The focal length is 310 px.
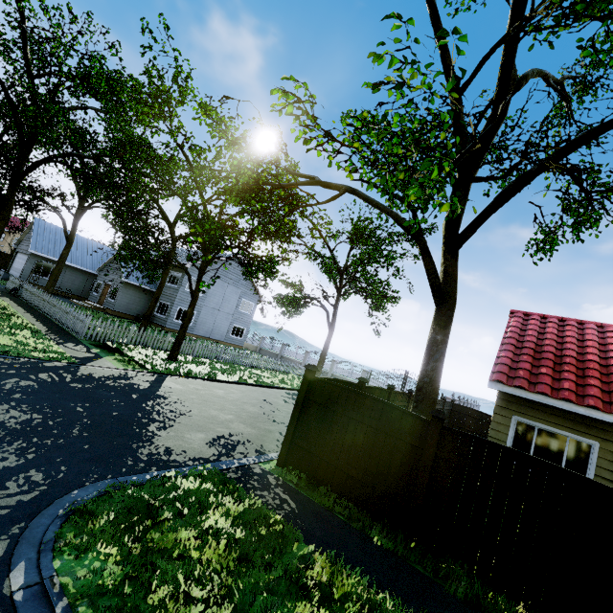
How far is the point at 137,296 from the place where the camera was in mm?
28859

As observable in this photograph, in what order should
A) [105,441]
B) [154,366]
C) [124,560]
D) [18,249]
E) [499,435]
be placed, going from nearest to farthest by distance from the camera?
[124,560] → [105,441] → [499,435] → [154,366] → [18,249]

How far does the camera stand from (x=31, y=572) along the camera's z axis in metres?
2.83

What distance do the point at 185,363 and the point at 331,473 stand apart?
11.2 m

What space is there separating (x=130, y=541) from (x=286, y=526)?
6.69 feet

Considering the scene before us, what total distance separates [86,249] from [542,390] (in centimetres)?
4024

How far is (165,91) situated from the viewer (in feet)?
31.0

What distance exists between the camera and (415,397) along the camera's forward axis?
8438 mm

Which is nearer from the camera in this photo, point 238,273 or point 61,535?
point 61,535

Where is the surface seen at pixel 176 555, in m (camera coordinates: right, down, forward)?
(-1.51, 2.88, 3.56)

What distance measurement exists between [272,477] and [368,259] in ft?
50.2

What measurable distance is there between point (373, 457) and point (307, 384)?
204cm

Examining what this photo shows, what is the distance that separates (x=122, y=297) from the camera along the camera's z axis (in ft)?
91.2

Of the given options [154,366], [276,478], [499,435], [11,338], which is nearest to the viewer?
[276,478]

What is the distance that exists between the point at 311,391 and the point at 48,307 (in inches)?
683

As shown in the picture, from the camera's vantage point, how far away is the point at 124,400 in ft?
26.2

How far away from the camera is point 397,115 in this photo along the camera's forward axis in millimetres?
5133

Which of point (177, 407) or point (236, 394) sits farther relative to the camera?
point (236, 394)

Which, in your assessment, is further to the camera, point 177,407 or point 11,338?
point 11,338

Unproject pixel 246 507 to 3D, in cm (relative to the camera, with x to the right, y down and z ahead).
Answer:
(-92, 310, 473)

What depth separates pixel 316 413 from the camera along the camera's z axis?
6.84m

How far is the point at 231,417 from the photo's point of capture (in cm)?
952

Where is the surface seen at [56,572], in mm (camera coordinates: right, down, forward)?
(-2375, 2530, 2918)
